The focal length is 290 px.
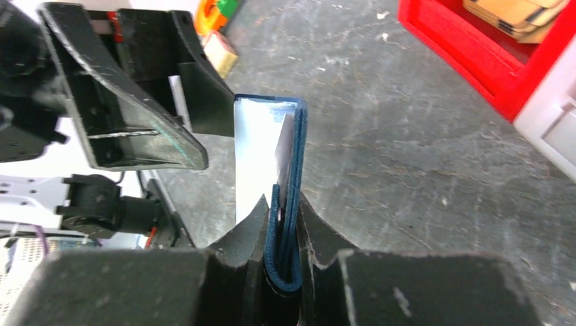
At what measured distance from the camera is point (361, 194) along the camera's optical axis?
0.801 ft

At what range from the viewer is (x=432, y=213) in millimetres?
201

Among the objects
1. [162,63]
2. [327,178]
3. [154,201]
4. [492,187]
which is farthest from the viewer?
[154,201]

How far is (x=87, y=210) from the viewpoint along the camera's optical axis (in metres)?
0.424

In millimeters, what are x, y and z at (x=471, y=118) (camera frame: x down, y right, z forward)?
(-31, 125, 197)

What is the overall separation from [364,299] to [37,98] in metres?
0.305

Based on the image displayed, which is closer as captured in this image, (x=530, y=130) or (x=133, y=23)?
(x=530, y=130)

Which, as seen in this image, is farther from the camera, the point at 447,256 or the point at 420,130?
the point at 420,130

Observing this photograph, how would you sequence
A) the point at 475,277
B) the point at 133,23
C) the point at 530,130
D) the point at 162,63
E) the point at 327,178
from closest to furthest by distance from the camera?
1. the point at 475,277
2. the point at 530,130
3. the point at 133,23
4. the point at 162,63
5. the point at 327,178

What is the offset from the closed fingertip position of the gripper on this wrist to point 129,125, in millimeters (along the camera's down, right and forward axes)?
(-41, -99, 37)

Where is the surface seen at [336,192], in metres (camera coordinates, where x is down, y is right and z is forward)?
(0.026, 0.045, 0.263)

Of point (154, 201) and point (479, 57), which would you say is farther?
point (154, 201)

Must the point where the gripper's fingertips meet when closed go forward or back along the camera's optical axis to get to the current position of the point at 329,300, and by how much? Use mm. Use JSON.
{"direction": "back", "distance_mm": 99}

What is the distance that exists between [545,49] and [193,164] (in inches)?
7.18

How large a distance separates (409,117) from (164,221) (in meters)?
0.423

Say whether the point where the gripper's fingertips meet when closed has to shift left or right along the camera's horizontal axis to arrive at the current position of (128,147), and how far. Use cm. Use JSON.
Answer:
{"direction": "left", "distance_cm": 10.5}

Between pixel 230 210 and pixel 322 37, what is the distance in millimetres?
236

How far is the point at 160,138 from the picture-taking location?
0.588ft

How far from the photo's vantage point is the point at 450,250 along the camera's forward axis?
187 millimetres

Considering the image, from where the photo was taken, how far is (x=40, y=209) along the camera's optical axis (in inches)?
15.56

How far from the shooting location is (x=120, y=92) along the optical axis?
0.169 meters

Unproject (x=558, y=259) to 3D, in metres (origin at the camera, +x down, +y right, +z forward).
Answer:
(0.049, 0.140, 0.151)

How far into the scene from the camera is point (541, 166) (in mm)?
165

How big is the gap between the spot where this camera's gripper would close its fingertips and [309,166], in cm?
15.0

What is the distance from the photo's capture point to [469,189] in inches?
7.40

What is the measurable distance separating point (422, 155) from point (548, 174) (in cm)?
7.1

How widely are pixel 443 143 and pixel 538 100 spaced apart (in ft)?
0.239
